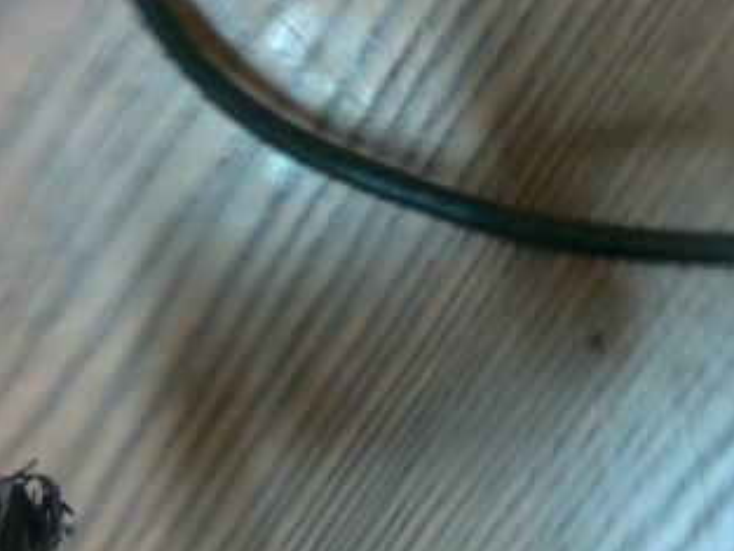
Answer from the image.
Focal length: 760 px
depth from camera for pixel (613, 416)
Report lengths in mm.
129 mm
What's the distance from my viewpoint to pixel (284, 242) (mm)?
129 mm
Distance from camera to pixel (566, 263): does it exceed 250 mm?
No
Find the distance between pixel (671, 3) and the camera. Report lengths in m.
0.113 m
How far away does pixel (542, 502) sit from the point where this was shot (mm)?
134 mm
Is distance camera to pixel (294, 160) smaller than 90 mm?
No
